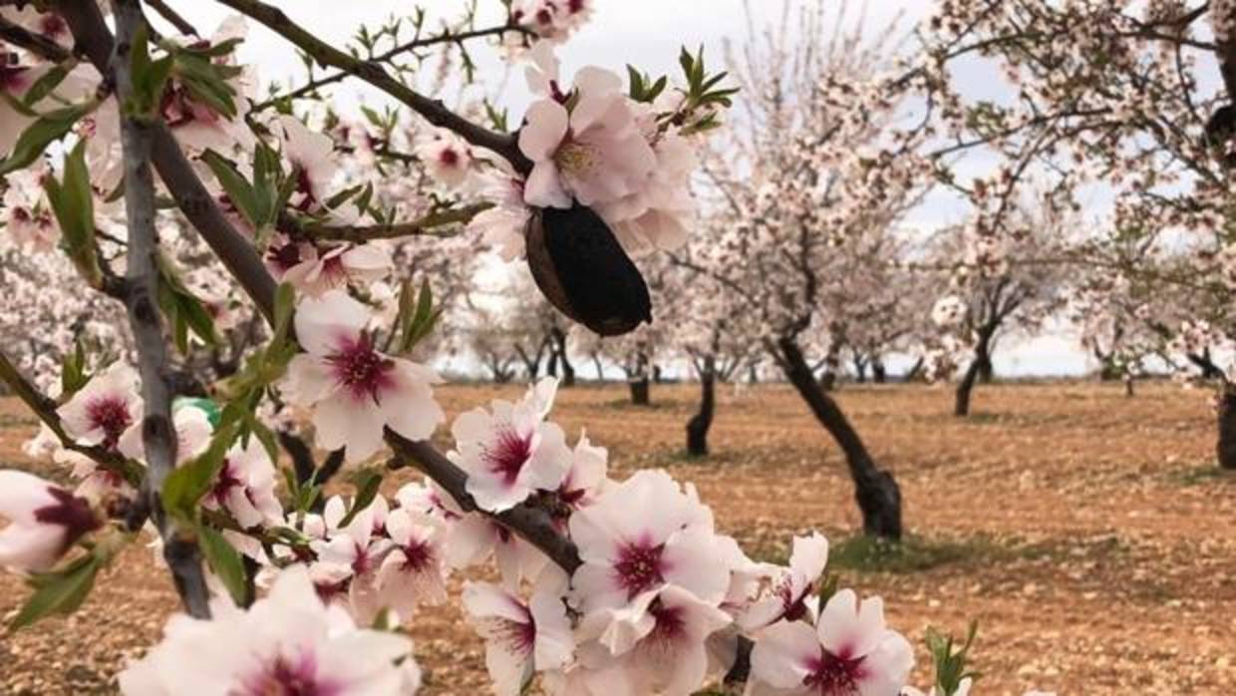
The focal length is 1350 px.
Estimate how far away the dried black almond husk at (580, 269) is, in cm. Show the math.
Edges: (539, 208), (626, 334)
Actual size ≈ 4.0 cm
Apparent size = √((626 - 539)² + (334 - 208)²) = 153 px
Distance = focal length × actual size / apparent size = 1350 × 4.0 / 153 = 35.3 cm
